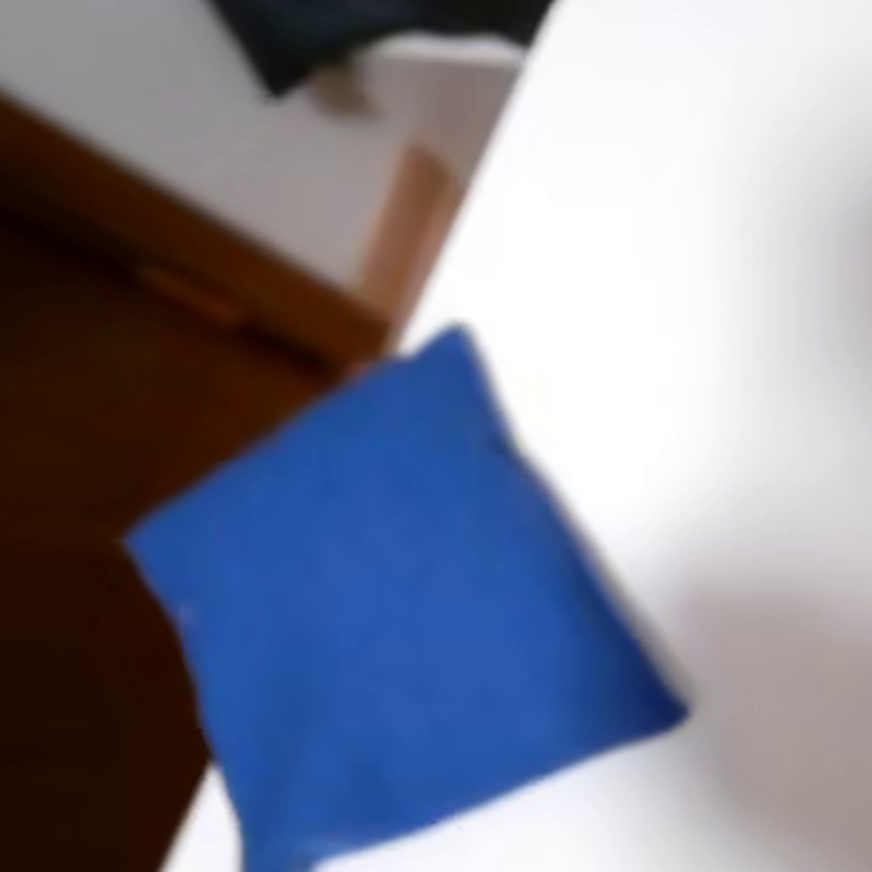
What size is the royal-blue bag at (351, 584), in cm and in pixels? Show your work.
Real size ≈ 8.9 cm
Edges: (278, 433), (463, 811)
Size in pixels = √((463 − 278)² + (811 − 433)²) = 421 px
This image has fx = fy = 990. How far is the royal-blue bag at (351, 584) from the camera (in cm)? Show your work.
Distance = focal length × real size / size in pixels = 990 × 8.9 / 421 = 20.9 cm
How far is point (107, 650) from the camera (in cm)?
58.4
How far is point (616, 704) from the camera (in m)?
0.176
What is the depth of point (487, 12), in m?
0.538
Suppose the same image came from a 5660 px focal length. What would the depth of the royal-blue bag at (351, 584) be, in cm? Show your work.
Distance = focal length × real size / size in pixels = 5660 × 8.9 / 421 = 119.7 cm
